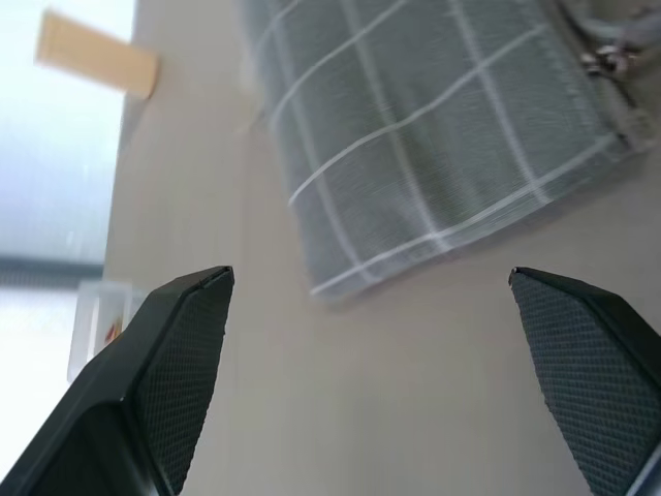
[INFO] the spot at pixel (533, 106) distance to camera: 11cm
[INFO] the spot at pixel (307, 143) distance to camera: 17cm
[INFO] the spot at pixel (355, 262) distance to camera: 16cm
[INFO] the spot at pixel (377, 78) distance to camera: 15cm
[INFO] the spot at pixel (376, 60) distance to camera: 14cm
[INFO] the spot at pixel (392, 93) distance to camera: 14cm
